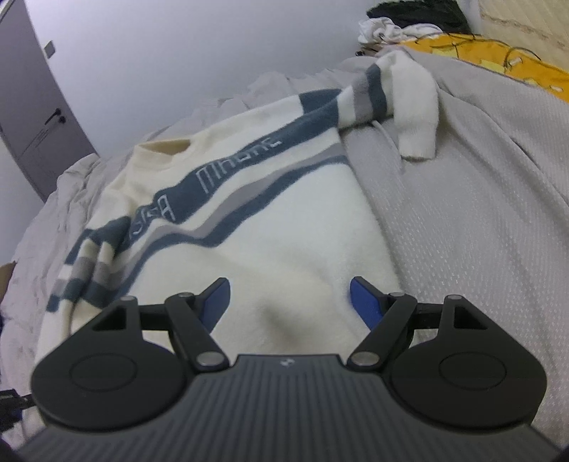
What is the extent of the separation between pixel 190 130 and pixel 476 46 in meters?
0.781

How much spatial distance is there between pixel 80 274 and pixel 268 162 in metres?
0.288

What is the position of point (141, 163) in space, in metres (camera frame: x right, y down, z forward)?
(-0.302, -0.132, 0.472)

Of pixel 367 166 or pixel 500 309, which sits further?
pixel 367 166

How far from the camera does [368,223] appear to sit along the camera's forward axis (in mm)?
226

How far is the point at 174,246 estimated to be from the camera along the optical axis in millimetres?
286

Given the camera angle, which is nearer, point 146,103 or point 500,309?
point 500,309

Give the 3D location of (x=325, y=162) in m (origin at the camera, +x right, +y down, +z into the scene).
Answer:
(0.042, -0.079, 0.309)

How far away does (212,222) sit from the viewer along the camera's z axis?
0.303 meters

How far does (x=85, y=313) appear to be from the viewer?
240 millimetres

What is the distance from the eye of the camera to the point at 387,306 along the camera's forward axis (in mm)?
98

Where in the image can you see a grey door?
(32,106)

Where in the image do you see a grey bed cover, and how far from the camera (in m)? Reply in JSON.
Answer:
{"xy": [479, 213], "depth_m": 0.206}

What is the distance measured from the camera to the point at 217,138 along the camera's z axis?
1.585 feet

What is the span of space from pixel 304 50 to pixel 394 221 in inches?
45.14

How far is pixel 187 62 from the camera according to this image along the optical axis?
1.042m

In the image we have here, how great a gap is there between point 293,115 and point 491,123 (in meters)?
0.328

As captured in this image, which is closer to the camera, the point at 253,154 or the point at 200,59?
the point at 253,154

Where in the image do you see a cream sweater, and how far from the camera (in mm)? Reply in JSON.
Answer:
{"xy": [284, 227], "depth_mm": 262}

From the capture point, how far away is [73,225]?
1.706ft
